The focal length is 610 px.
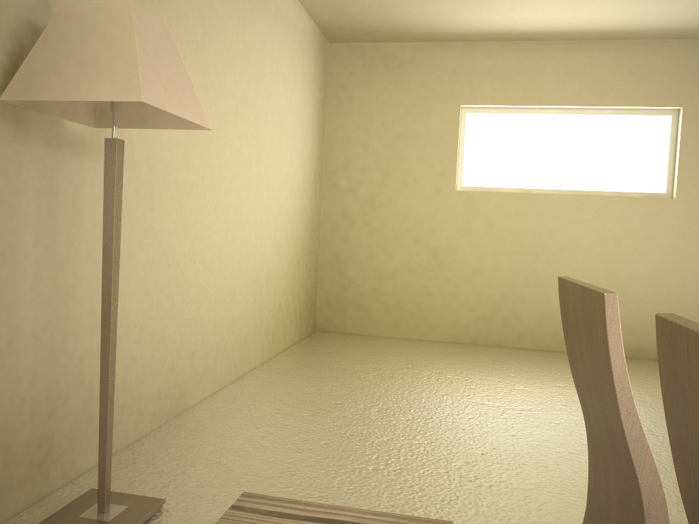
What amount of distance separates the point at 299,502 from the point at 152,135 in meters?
1.82

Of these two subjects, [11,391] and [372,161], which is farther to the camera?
[372,161]

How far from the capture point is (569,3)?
4.88m

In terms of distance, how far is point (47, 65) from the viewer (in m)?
1.91

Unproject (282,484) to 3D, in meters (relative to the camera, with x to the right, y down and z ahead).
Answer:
(-0.28, 0.94, 2.56)

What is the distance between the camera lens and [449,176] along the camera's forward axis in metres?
6.05

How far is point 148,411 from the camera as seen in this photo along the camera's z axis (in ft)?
10.0

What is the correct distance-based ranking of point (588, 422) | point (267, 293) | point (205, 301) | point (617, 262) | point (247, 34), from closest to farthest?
point (588, 422), point (205, 301), point (247, 34), point (267, 293), point (617, 262)

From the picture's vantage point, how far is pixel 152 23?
2040 mm

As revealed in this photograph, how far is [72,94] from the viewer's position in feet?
6.11

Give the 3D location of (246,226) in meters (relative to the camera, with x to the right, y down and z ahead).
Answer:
(-0.72, -0.25, 4.23)

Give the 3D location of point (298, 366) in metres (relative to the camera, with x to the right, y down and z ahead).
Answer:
(-0.40, 0.82, 4.74)

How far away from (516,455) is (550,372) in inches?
83.6

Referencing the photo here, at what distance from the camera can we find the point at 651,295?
18.8 feet

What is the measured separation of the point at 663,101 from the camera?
5635 mm

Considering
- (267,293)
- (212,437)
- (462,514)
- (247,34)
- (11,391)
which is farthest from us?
(267,293)

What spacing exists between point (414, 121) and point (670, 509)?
4392 millimetres

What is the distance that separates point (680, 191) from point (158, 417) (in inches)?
197

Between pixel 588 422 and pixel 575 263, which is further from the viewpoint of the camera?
pixel 575 263

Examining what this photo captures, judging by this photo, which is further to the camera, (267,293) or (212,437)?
(267,293)

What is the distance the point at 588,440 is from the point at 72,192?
2054 mm

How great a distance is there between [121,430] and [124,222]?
0.97 m

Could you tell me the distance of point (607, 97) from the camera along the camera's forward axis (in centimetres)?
573
